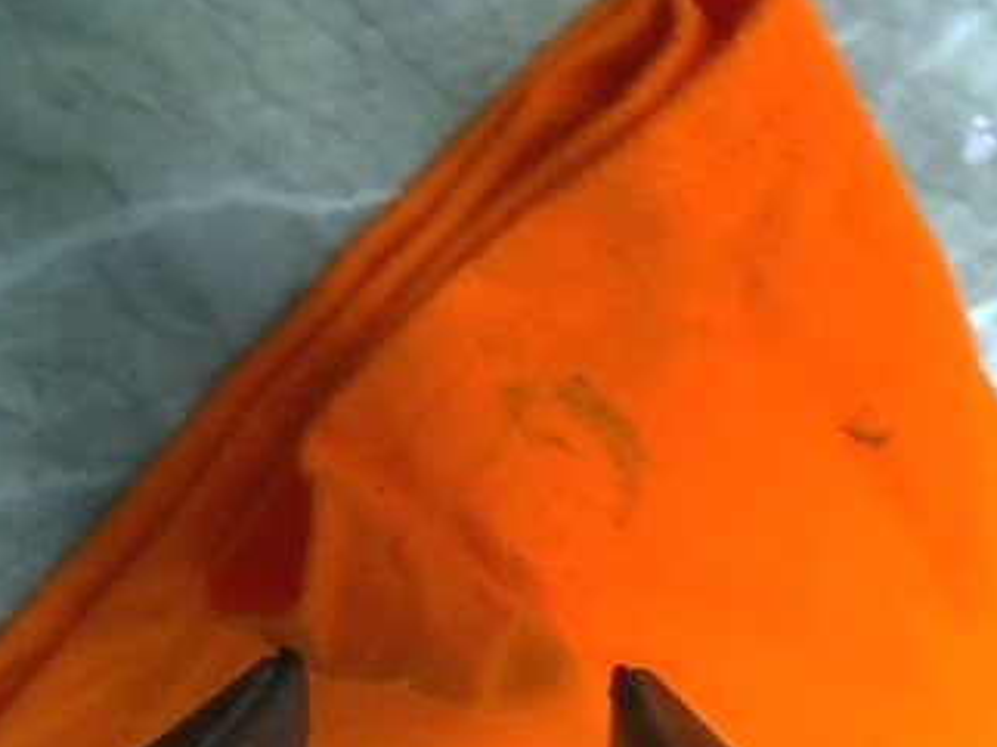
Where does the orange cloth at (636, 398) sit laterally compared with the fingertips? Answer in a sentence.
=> The left-right offset of the orange cloth with respect to the end effector is 2.4 centimeters right.
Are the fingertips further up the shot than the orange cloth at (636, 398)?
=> No.
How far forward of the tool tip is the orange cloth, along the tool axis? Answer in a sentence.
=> Along where the gripper points, the separation between its tips and the orange cloth is 4.6 centimeters.
